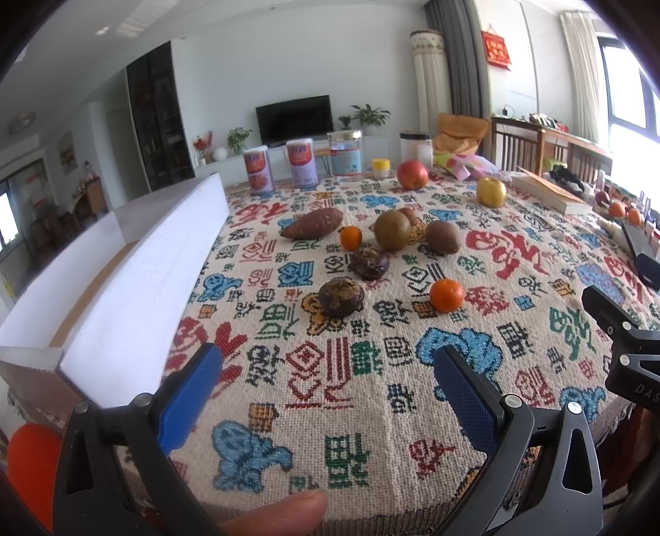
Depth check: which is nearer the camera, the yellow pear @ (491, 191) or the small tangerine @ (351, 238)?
small tangerine
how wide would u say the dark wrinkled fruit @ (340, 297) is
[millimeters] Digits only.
40
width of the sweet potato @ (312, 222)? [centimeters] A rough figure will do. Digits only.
4
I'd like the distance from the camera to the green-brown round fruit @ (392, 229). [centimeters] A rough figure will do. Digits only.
30
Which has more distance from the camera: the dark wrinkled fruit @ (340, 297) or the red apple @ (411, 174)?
red apple
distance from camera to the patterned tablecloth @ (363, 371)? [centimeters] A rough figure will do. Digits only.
18
